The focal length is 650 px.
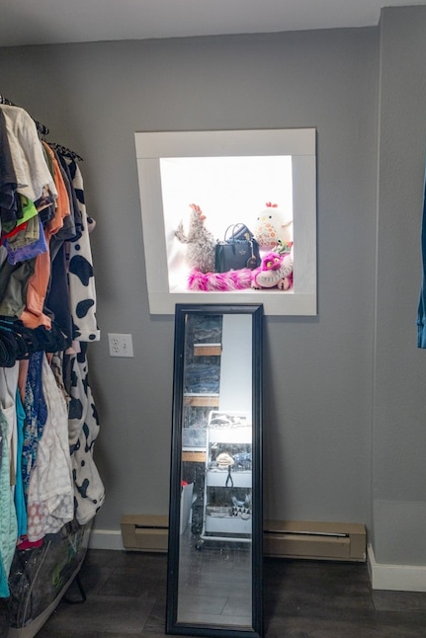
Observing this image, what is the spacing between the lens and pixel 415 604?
2.59 metres

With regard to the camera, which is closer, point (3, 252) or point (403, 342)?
point (3, 252)

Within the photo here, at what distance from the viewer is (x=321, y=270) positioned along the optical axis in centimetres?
288

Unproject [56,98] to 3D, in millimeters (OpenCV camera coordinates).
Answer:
(-691, -972, 2880)

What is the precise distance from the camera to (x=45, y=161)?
6.73 feet

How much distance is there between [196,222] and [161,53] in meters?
0.73

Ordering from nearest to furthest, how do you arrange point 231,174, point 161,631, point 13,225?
point 13,225 → point 161,631 → point 231,174

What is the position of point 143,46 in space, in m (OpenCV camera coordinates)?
(-0.30, -1.16, 2.83)

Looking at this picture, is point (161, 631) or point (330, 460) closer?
point (161, 631)

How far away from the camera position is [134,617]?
2493mm

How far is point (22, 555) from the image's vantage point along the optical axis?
7.33 ft

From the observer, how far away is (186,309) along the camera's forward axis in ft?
9.59

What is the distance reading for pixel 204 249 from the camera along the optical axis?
300cm

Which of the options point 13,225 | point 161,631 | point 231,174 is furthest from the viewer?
point 231,174

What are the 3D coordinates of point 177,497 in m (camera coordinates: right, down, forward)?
(-0.15, 0.76, 2.70)

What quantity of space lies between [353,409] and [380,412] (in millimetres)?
216

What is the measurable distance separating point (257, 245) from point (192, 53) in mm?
861

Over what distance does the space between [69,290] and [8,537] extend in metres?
0.96

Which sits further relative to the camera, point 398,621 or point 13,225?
point 398,621

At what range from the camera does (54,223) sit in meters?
2.19

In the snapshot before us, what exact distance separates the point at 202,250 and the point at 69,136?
30.5 inches

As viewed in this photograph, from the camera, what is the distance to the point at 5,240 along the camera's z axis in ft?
6.41

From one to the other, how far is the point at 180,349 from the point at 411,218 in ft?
3.61
